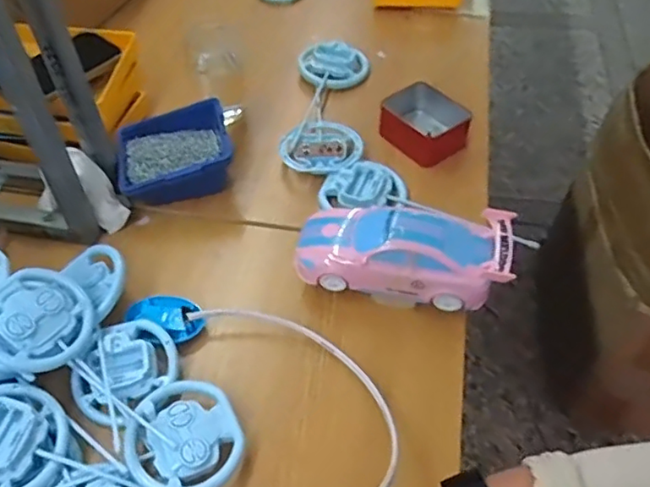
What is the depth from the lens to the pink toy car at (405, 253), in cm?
58.4
